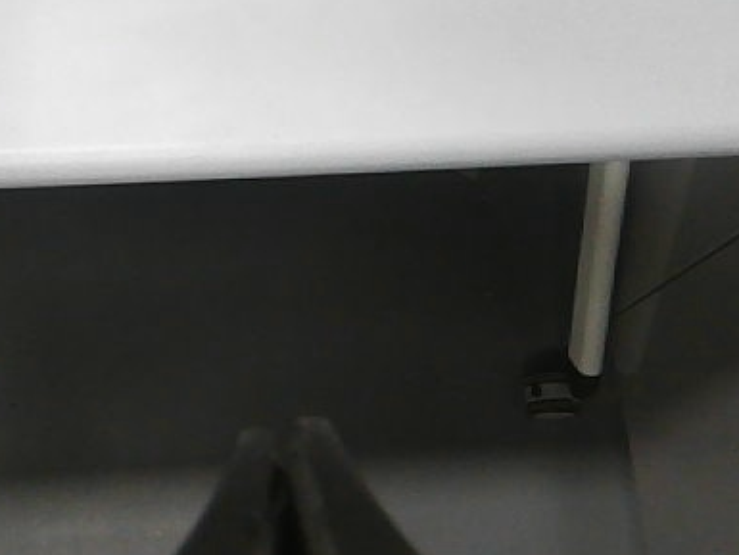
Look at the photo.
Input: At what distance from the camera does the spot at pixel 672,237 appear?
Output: It's roughly 86.6 centimetres from the lens.
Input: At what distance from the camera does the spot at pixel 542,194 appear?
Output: It's roughly 118.3 centimetres from the lens.
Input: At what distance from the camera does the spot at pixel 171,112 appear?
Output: It's roughly 38.2 centimetres from the lens.
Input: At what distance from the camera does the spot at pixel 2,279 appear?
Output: It's roughly 108.7 centimetres from the lens.
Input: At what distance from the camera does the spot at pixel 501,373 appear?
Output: It's roughly 112.0 centimetres from the lens.
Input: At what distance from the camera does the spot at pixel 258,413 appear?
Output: It's roughly 108.4 centimetres from the lens.
